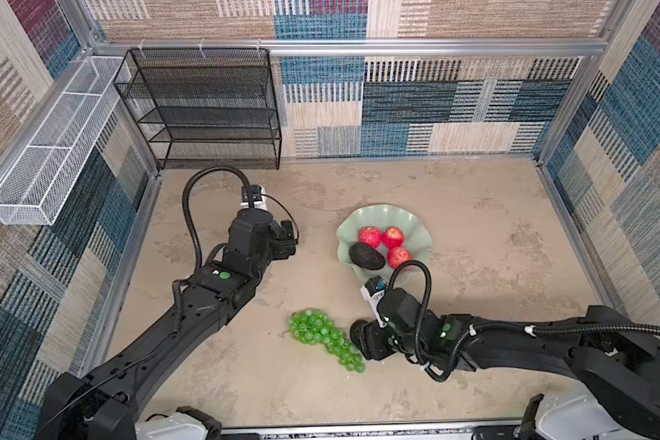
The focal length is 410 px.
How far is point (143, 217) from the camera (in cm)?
116.0
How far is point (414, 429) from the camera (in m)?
0.78
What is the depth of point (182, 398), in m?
0.83
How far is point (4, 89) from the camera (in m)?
0.71
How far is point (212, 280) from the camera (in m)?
0.59
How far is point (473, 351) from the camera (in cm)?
59.3
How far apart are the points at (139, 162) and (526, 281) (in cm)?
111.0
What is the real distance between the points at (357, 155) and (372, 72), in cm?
28.9
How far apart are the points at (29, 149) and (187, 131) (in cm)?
49.2
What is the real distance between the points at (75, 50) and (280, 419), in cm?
91.1
